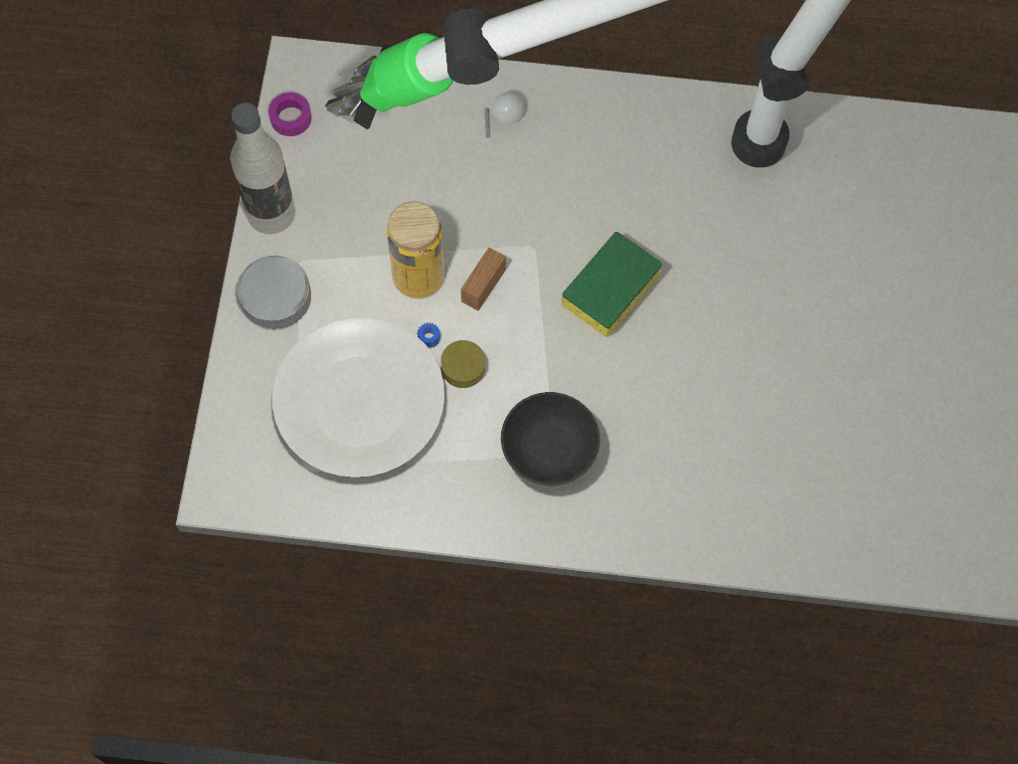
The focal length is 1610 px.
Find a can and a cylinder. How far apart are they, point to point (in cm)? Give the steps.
Can: at (274, 291), depth ≈ 191.2 cm
Cylinder: at (462, 364), depth ≈ 189.6 cm
Gap across the image ≈ 23.9 cm
Depth gap = 191.2 - 189.6 = 1.6 cm
Total distance = √(gap across the image² + depth gap²) = √(23.9² + 1.6²) = 24.0 cm
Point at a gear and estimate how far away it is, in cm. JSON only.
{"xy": [431, 330], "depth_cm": 192.4}
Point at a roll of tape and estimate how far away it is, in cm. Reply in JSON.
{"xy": [285, 103], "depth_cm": 203.6}
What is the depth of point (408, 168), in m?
2.016
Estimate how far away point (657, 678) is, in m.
2.710
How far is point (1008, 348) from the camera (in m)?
1.936
